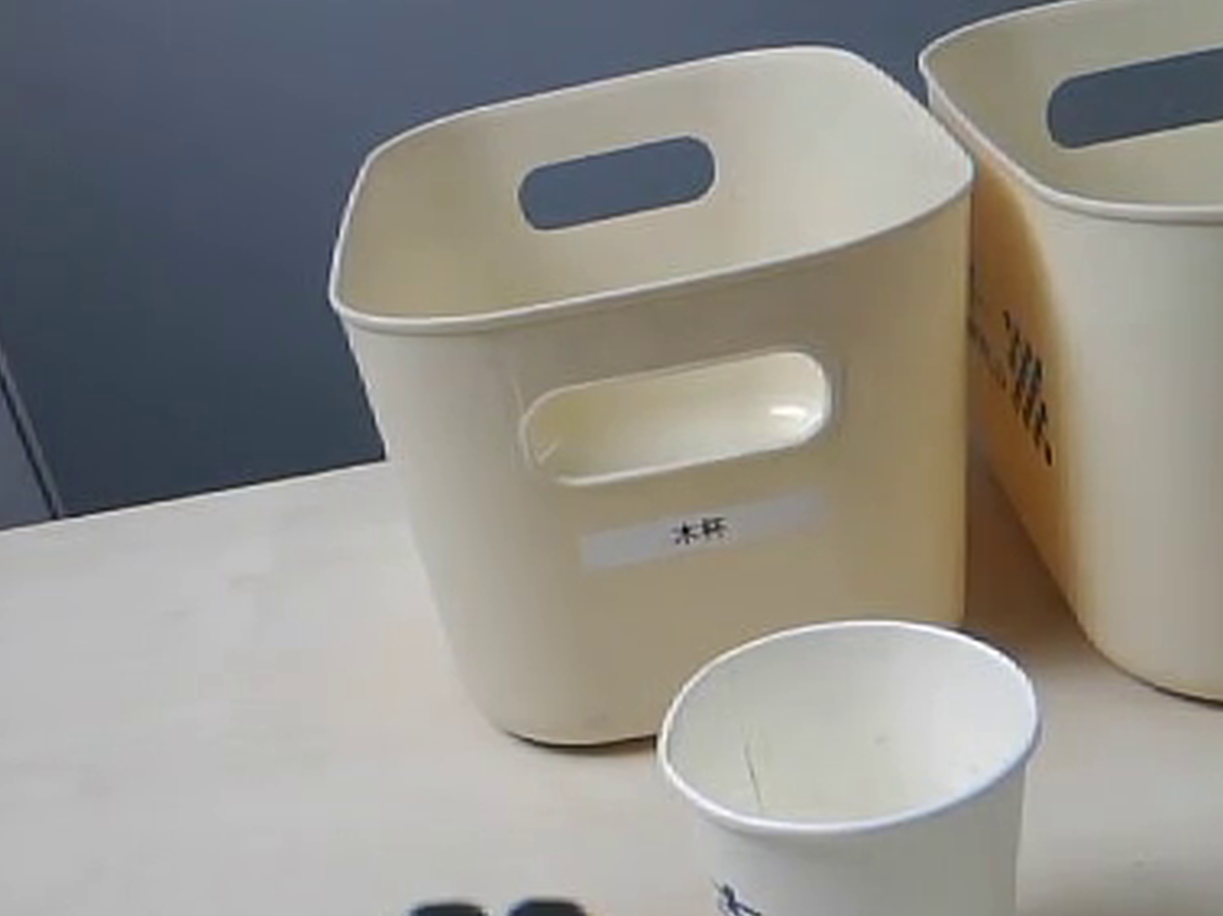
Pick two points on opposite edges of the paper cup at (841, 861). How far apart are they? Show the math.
True size ~ 6.7 cm
Endpoints: (705, 846), (1013, 882)
Size in the image = sqrt((1013 - 705)**2 + (882 - 846)**2) = 310 px
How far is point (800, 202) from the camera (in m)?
0.62
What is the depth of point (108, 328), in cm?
103.1
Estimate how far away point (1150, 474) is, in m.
0.44
